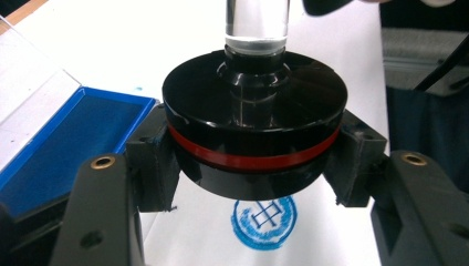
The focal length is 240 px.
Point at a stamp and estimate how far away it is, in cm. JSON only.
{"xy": [262, 218], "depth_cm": 15.4}
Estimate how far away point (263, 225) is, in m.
0.152
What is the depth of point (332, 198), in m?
0.156
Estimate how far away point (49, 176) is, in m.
0.176
